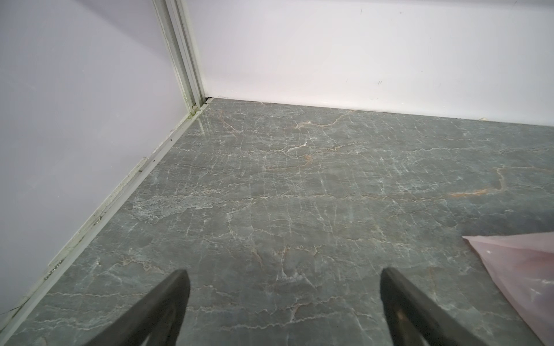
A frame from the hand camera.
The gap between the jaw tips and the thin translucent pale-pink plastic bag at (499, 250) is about 21.8 cm.
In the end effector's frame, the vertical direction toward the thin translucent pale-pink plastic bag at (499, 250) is down.
